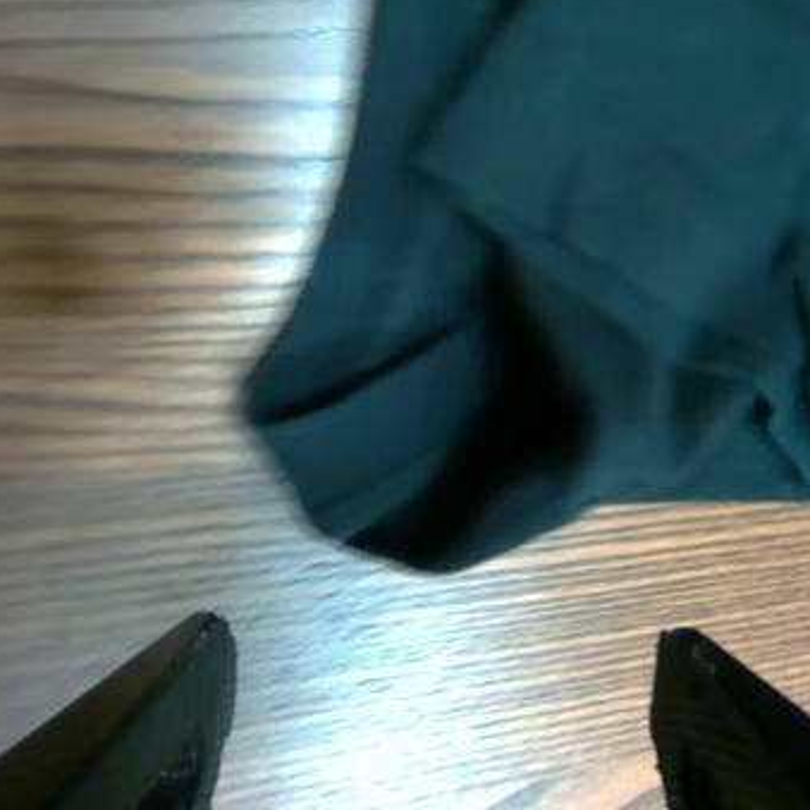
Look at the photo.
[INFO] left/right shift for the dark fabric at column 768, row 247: 72 mm right
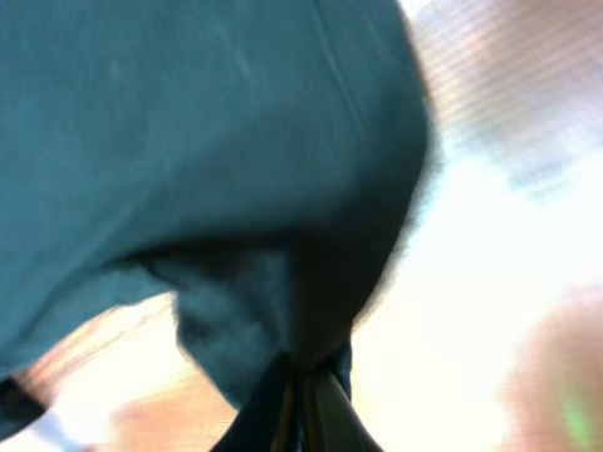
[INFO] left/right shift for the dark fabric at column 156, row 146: 59 mm left
